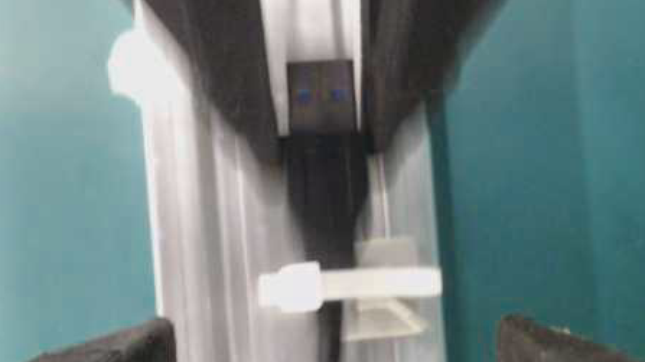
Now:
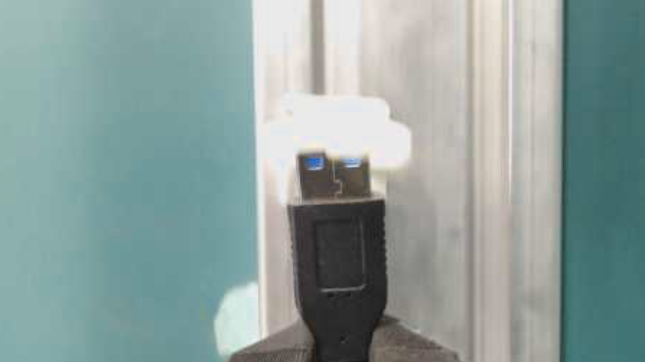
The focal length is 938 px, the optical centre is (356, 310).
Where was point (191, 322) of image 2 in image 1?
[86, 65]
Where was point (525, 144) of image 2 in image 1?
out of view
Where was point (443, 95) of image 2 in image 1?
out of view
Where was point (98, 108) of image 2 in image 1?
out of view
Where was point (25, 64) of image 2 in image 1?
out of view
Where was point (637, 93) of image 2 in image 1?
out of view
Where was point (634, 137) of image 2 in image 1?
out of view
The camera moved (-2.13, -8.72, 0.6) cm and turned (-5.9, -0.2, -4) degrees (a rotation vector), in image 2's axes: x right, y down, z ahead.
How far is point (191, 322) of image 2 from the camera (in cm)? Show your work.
Match in image 1: (86, 65)
Lens distortion: small
Without the rotation = (86, 65) rotated by (5.9, 0.2, 4) degrees = (102, -60)
Shift in y = -60 − 322 = -382 px
Pixels from centre = -60 − 310 = -370 px
Depth = (focal length × move down − pixels from centre × move ahead) ÷ shift = (938 × (-8.72) − (-370) × 0.6) ÷ (-382) = (-8179.36 − (-222)) ÷ (-382) = -7957.36 ÷ (-382) = 20.8 cm
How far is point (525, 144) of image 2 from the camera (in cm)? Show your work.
Match in image 1: out of view, so can't triangulate
Depth by eye ≈ 18.6 cm
